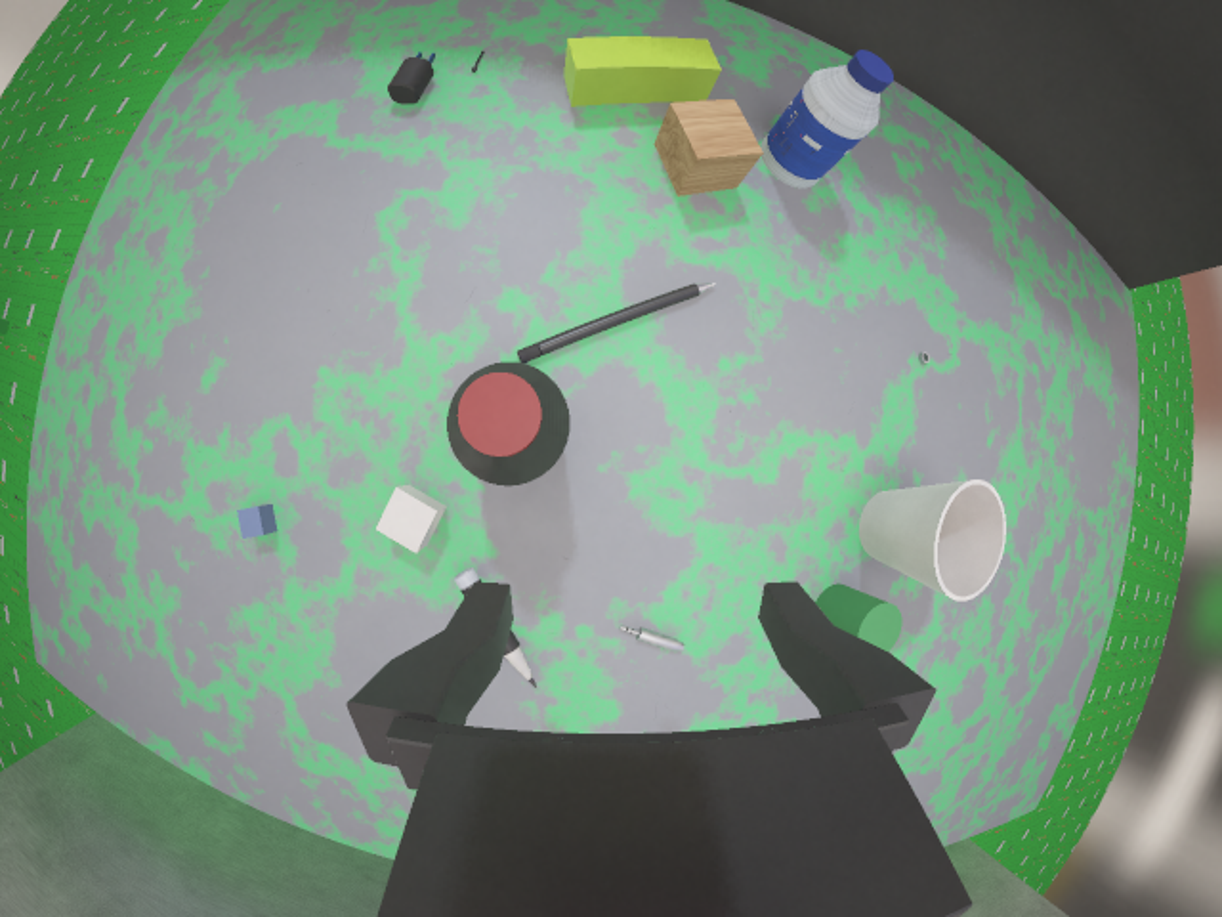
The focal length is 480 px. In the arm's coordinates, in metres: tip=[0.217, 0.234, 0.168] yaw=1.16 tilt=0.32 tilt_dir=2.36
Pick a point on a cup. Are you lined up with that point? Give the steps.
Cup: at (915, 533)
Spot straight below the gripper: (580, 517)
Offset right in the image: about 0.207 m
Offset up in the image: about -0.008 m
Image right, in the arm's axes = (cos(yaw), sin(yaw)) = (cos(1.16), sin(1.16)) = (0.399, 0.917)
Image up, in the arm's axes = (-sin(yaw), cos(yaw)) = (-0.917, 0.399)
Move = offset right * image right + offset up * image up = 0.207 * (0.399, 0.917) + (-0.008) * (-0.917, 0.399) = (0.090, 0.187) m
Target = tip + move = (0.217, 0.234) + (0.090, 0.187) = (0.307, 0.421) m
Length of the move = sqrt(0.090^2 + 0.187^2) = 0.208 m
Lined up (within 0.02 m)? 0.208 >= 0.02, so no
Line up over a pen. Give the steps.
Pen: at (610, 321)
Spot straight below the gripper: (580, 517)
Offset right in the image: about 0.017 m
Offset up in the image: about 0.127 m
Image right, in the arm's axes = (cos(yaw), sin(yaw)) = (cos(1.16), sin(1.16)) = (0.399, 0.917)
Image up, in the arm's axes = (-sin(yaw), cos(yaw)) = (-0.917, 0.399)
Move = offset right * image right + offset up * image up = 0.017 * (0.399, 0.917) + 0.127 * (-0.917, 0.399) = (-0.110, 0.066) m
Target = tip + move = (0.217, 0.234) + (-0.110, 0.066) = (0.107, 0.300) m
Length of the move = sqrt((-0.110)^2 + 0.066^2) = 0.128 m
Lined up already (within 0.02 m)? 0.128 >= 0.02, so no
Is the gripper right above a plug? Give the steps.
Plug: at (655, 639)
Spot straight below the gripper: (580, 517)
Offset right in the image: about 0.051 m
Offset up in the image: about -0.082 m
Image right, in the arm's axes = (cos(yaw), sin(yaw)) = (cos(1.16), sin(1.16)) = (0.399, 0.917)
Image up, in the arm's axes = (-sin(yaw), cos(yaw)) = (-0.917, 0.399)
Move = offset right * image right + offset up * image up = 0.051 * (0.399, 0.917) + (-0.082) * (-0.917, 0.399) = (0.096, 0.014) m
Target = tip + move = (0.217, 0.234) + (0.096, 0.014) = (0.313, 0.248) m
Length of the move = sqrt(0.096^2 + 0.014^2) = 0.097 m
Lined up (within 0.02 m)? 0.097 >= 0.02, so no
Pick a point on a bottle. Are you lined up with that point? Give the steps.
Bottle: at (508, 423)
Spot straight below the gripper: (580, 517)
Offset right in the image: about -0.036 m
Offset up in the image: about 0.051 m
Image right, in the arm's axes = (cos(yaw), sin(yaw)) = (cos(1.16), sin(1.16)) = (0.399, 0.917)
Image up, in the arm's axes = (-sin(yaw), cos(yaw)) = (-0.917, 0.399)
Move = offset right * image right + offset up * image up = -0.036 * (0.399, 0.917) + 0.051 * (-0.917, 0.399) = (-0.061, -0.013) m
Target = tip + move = (0.217, 0.234) + (-0.061, -0.013) = (0.156, 0.221) m
Length of the move = sqrt((-0.061)^2 + (-0.013)^2) = 0.062 m
Lined up (within 0.02 m)? 0.062 >= 0.02, so no
